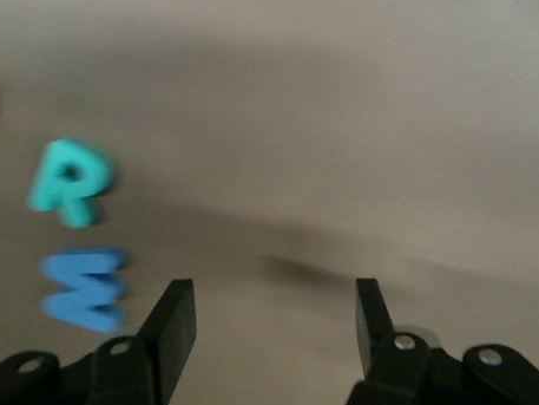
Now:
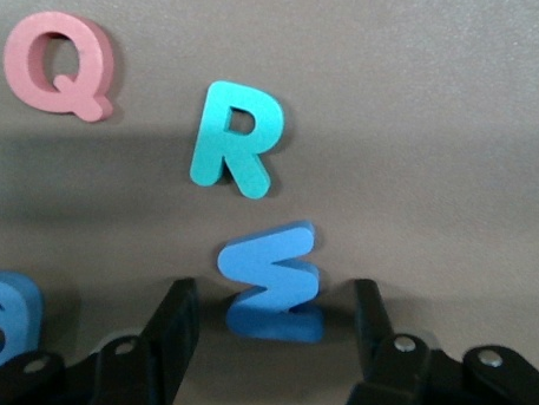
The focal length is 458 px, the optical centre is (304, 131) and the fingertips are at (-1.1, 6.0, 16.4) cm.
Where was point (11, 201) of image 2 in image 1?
out of view
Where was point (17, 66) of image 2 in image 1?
out of view
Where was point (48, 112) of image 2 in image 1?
out of view
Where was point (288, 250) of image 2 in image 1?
[94, 268]
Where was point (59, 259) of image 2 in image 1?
out of view
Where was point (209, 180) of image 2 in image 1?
[43, 208]
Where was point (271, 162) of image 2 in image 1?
[99, 201]
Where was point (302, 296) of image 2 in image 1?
[103, 300]
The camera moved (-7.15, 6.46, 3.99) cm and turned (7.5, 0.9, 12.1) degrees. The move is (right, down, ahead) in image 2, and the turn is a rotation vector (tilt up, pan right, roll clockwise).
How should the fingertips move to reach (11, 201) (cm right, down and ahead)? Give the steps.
In image 1: out of view, so can't triangulate
Depth by eye ~ 15.7 cm
Right of the camera ~ -10.2 cm
Down from the camera ~ 2.4 cm
Offset = (right, down, depth) - fingertips = (-10.2, 2.4, 15.7) - (-1.1, 6.0, 16.4) = (-9.1, -3.6, -0.7) cm
Between the fingers? no
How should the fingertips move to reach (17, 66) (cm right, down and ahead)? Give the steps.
In image 1: out of view, so can't triangulate
Depth by eye ~ 14.4 cm
Right of the camera ~ -9.2 cm
Down from the camera ~ -2.1 cm
Offset = (right, down, depth) - fingertips = (-9.2, -2.1, 14.4) - (-1.1, 6.0, 16.4) = (-8.1, -8.1, -2.0) cm
Between the fingers? no
